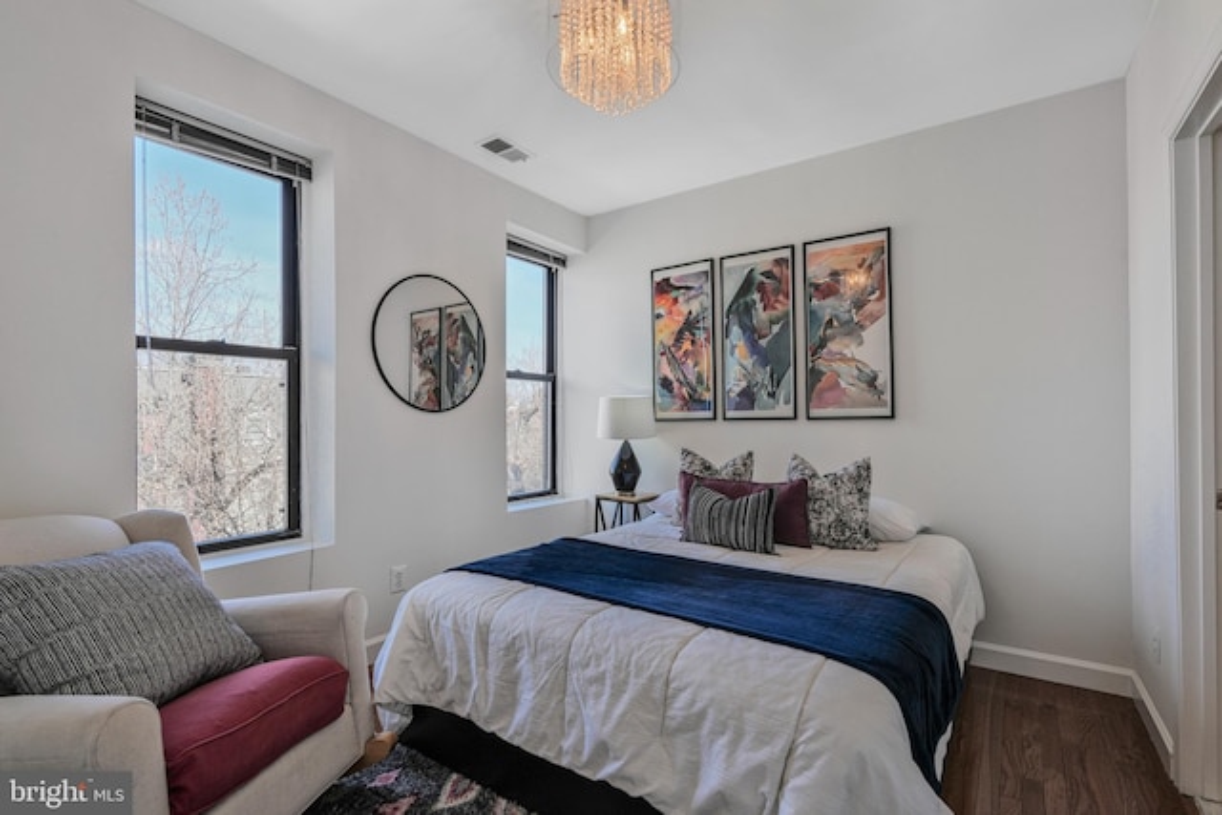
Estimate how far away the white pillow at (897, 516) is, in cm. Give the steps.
Edge pixels: (869, 526), (926, 526)
Real size ≈ 26.2 cm
Apparent size = 926 - 869 = 57 px
Focal length ≈ 590 px
Depth = focal length * real size / apparent size = 590 * 26.2 / 57 = 271.2 cm
